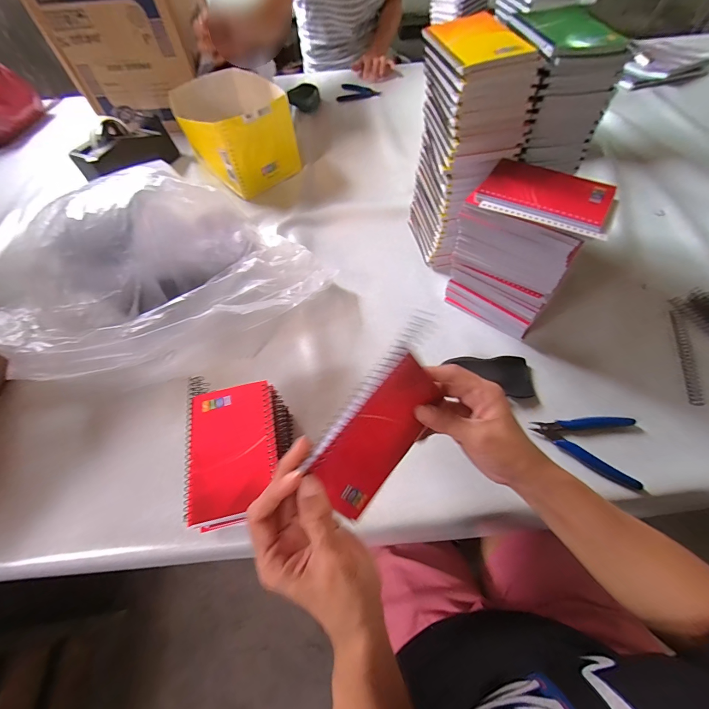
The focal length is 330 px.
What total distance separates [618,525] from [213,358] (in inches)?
19.42

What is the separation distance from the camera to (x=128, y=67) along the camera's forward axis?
740mm

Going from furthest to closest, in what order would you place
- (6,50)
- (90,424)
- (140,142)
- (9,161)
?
(6,50)
(9,161)
(140,142)
(90,424)

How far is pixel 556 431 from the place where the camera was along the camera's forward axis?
0.409 meters

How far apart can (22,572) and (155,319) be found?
319 millimetres

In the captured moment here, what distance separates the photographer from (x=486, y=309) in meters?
0.490

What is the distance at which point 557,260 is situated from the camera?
14.51 inches

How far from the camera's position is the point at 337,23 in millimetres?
975

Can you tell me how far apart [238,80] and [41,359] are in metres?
0.717

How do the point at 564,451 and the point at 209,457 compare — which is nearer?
the point at 209,457

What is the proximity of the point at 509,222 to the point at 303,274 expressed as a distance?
0.975 feet

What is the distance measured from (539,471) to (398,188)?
24.53 inches

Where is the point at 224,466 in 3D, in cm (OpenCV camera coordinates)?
(-12.9, 11.1, 32.9)

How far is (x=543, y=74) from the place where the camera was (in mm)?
357

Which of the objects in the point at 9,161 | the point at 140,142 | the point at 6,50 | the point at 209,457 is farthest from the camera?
the point at 6,50

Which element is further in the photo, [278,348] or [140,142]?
[140,142]

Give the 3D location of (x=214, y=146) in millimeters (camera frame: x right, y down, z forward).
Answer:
(-264, -391, 627)

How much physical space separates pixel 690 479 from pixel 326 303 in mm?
505

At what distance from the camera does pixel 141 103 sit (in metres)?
0.799

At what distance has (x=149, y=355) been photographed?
1.259 feet

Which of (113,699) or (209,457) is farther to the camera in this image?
(113,699)

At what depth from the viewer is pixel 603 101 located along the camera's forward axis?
0.378 m

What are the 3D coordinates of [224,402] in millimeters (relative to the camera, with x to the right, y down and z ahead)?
(-141, 52, 361)
